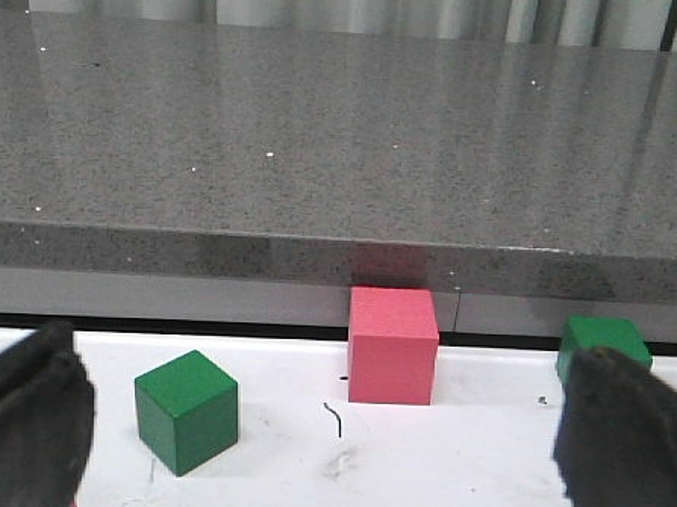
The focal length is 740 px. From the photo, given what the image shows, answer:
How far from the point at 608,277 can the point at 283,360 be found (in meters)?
0.254

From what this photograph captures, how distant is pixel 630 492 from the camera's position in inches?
3.60

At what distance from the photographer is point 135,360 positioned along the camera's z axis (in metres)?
0.564

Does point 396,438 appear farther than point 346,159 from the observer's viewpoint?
No

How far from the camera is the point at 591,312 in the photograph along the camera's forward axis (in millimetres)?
585

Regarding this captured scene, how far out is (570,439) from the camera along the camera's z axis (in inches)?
4.18

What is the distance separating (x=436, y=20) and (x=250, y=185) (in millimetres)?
609

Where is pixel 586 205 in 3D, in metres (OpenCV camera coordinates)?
(0.209, -0.041, 0.626)

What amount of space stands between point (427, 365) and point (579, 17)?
78.1 centimetres

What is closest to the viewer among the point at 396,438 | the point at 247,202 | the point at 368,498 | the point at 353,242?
the point at 368,498

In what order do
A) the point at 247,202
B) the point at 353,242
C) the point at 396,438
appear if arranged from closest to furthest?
the point at 396,438 → the point at 353,242 → the point at 247,202

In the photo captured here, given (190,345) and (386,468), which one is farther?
(190,345)

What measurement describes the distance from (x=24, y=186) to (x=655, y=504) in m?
0.589

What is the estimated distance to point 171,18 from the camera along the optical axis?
3.623 feet

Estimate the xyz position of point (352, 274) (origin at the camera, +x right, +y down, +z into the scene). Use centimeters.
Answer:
(1.0, 1.6, 56.9)

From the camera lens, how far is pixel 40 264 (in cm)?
56.8

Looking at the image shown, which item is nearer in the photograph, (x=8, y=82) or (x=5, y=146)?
(x=5, y=146)

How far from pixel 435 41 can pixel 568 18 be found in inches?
8.20

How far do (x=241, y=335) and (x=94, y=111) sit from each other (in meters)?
0.306

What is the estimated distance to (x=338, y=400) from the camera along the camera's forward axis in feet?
1.769

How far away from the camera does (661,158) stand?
0.727m

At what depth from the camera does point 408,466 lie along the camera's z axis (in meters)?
0.489

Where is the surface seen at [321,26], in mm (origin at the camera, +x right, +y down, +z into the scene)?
(-26, -348, 1125)
